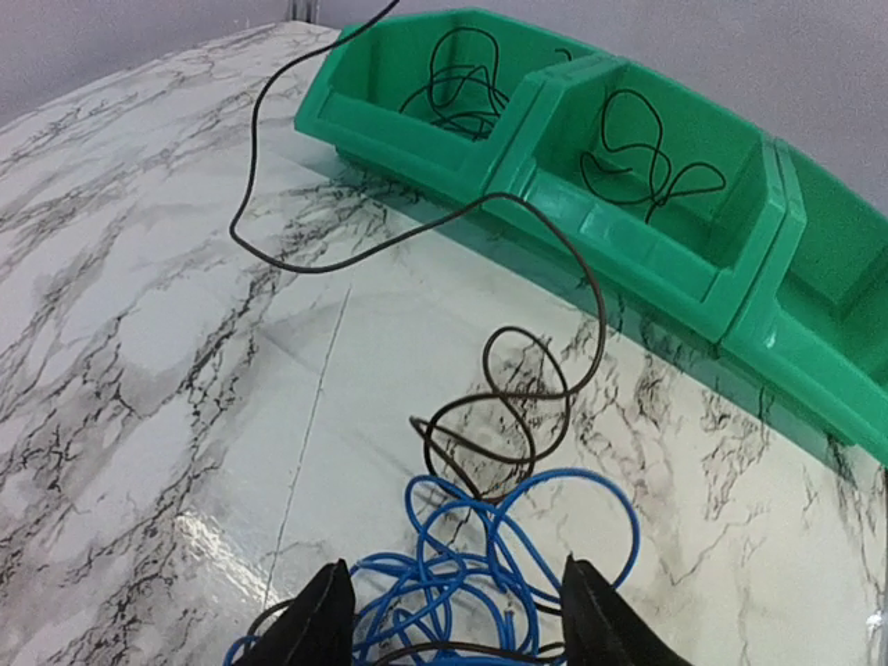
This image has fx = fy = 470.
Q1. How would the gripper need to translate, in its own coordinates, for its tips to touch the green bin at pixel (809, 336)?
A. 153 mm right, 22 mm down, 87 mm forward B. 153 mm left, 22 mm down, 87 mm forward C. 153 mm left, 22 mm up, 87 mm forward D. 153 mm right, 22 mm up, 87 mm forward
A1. D.

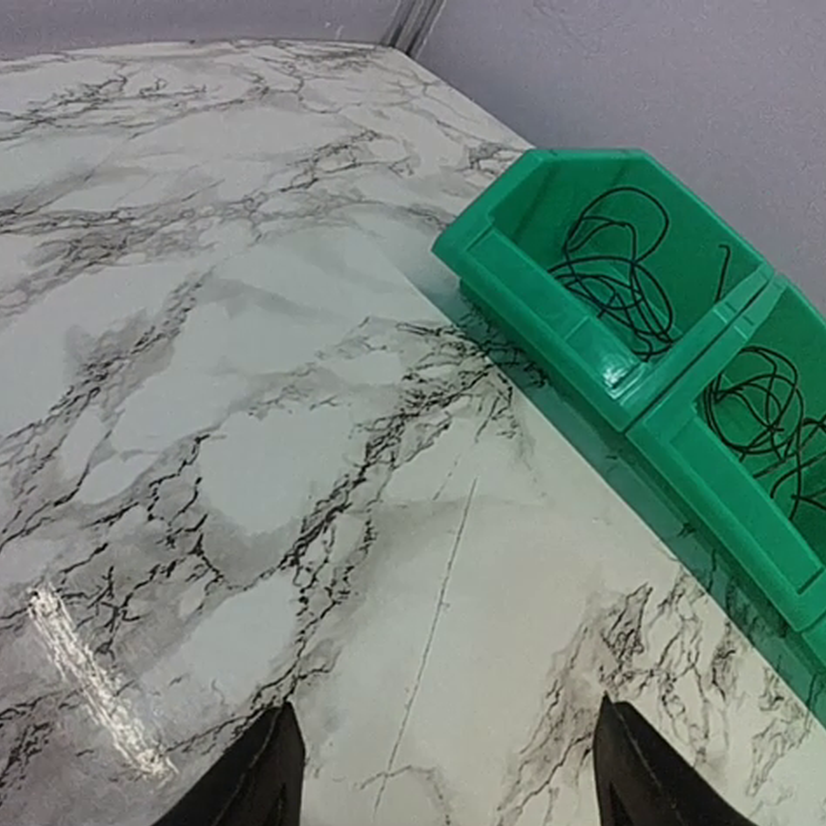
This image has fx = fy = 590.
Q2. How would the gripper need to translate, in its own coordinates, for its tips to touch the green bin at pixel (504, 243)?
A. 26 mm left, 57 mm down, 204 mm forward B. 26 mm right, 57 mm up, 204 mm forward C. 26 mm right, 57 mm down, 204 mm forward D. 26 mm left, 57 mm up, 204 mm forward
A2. B.

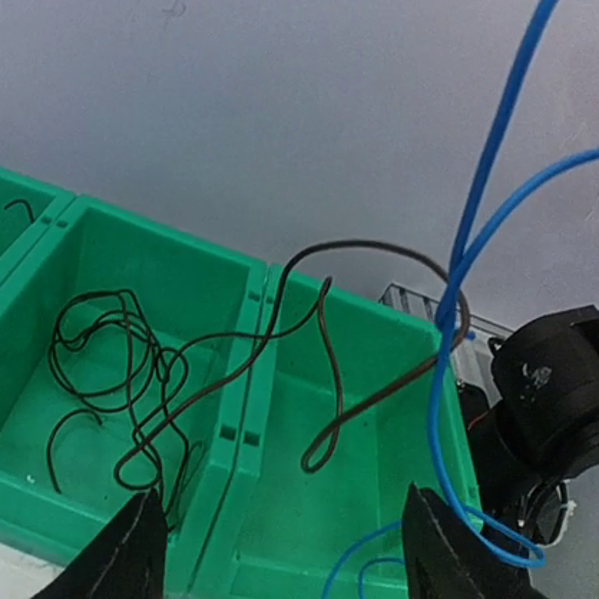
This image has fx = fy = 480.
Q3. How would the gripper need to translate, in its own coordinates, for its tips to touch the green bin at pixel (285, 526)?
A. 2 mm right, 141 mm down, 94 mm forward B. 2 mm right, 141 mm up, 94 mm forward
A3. A.

